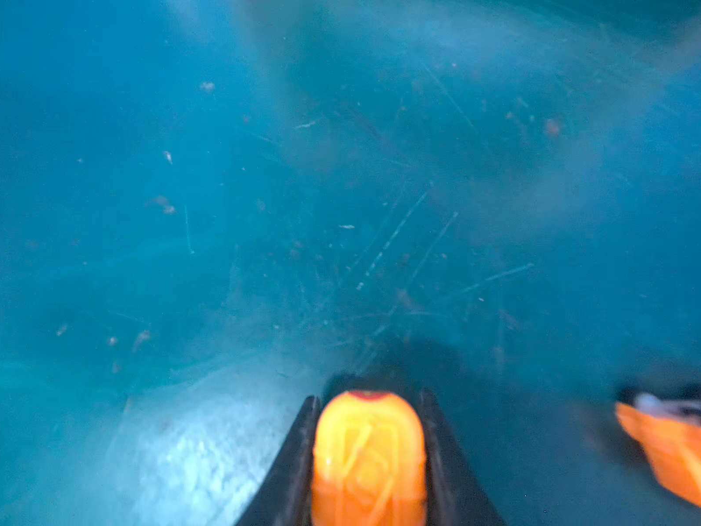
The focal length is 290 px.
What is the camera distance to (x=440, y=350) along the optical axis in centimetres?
10.8

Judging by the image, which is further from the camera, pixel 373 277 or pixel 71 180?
pixel 71 180

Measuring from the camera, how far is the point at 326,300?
11.6 cm

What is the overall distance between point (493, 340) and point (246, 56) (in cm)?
17.4

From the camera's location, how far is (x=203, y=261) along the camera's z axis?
0.124 meters

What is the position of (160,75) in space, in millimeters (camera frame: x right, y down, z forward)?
(-101, -93, 152)

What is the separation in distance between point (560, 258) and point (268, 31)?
17.8cm

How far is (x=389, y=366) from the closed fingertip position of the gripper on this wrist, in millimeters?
19

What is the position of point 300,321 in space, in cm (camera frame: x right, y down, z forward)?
(-1.9, 2.0, 11.5)

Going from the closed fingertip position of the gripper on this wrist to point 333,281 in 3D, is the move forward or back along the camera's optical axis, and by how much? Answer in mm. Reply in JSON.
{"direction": "forward", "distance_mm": 20}

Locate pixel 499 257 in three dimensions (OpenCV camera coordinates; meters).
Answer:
(0.059, -0.002, 0.115)

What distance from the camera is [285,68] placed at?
0.483 ft

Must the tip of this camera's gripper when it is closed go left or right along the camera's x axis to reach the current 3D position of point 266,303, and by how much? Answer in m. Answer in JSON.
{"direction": "left", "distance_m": 0.034}

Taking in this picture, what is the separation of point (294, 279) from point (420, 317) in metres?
0.051

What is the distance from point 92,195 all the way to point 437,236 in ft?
0.513

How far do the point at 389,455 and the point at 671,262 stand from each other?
0.128m

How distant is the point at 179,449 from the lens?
107mm

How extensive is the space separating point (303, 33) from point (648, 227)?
0.598 ft

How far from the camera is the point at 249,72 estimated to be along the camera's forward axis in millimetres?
148

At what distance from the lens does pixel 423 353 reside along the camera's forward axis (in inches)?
4.28

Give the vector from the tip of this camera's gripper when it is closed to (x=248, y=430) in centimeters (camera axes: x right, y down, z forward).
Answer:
(-3.6, 1.0, 0.9)

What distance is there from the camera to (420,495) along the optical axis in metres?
0.068

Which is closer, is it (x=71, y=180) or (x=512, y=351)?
(x=512, y=351)

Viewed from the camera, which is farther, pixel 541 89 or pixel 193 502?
pixel 541 89

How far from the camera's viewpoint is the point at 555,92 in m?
0.132
